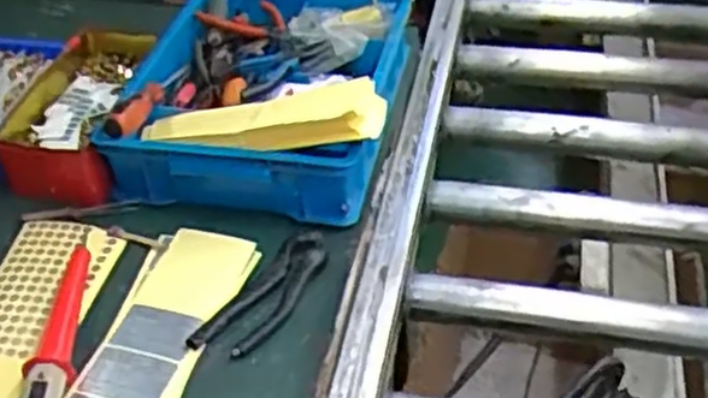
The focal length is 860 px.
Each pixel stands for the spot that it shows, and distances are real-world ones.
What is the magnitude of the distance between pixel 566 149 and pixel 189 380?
1.908 ft

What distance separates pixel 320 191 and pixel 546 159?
15.96 inches

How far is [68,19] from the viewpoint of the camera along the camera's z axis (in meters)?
1.066

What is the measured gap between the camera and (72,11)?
1060 mm

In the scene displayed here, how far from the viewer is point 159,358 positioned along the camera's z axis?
73.1cm

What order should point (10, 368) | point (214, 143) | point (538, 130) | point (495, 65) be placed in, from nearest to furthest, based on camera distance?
point (10, 368) < point (214, 143) < point (538, 130) < point (495, 65)

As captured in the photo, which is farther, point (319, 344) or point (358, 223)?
point (358, 223)

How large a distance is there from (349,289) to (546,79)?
0.531m

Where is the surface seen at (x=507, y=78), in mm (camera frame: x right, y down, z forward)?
(209, -164, 1193)

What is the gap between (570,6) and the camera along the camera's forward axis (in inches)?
49.25

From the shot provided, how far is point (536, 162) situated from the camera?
3.699 ft

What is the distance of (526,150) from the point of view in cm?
109.6

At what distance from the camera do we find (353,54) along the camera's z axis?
0.969 m

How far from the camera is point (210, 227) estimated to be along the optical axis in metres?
0.850

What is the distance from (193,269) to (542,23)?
2.302ft

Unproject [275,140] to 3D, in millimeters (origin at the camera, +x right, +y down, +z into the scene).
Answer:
(-74, -55, 803)

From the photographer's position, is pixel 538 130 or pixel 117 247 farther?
pixel 538 130

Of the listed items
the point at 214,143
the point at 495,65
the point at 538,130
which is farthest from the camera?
the point at 495,65

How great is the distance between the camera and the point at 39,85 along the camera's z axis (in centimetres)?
96.1

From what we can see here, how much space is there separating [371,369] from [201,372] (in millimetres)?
147

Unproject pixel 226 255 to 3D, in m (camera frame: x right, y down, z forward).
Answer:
(-0.121, 0.054, 0.820)

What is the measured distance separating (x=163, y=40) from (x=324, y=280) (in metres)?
0.382

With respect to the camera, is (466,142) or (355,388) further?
(466,142)
